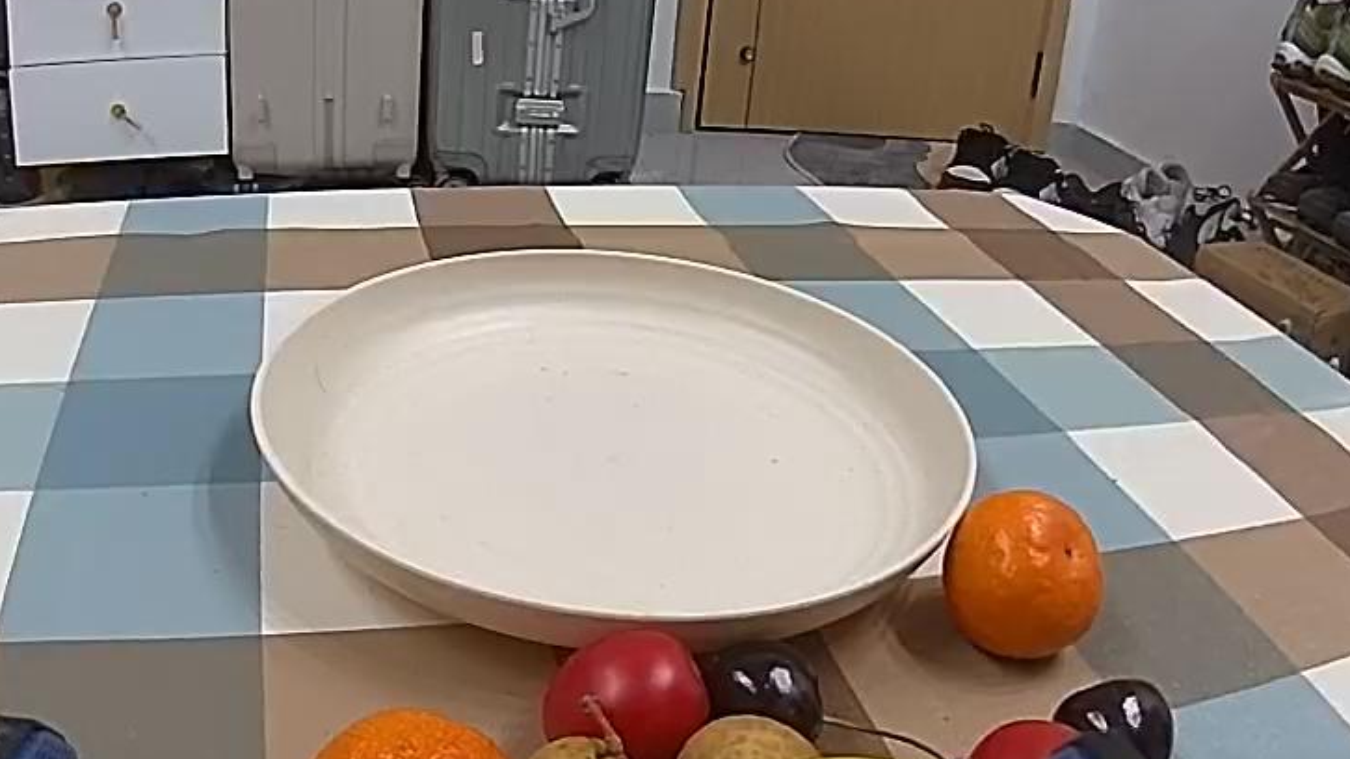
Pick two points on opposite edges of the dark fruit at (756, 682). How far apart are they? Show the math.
Real size ≈ 2.9 cm
Edge pixels: (700, 669), (821, 698)
Size in the image = sqrt((821 - 700)^2 + (698 - 669)^2) = 124 px
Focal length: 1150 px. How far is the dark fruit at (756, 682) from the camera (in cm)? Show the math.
Distance from the camera = focal length * real size / size in the image = 1150 * 2.9 / 124 = 26.9 cm
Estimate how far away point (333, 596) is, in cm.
31.0
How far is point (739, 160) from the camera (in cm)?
248.6
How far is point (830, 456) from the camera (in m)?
0.381
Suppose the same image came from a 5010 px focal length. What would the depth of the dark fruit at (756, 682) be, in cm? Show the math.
Distance from the camera = focal length * real size / size in the image = 5010 * 2.9 / 124 = 117.2 cm
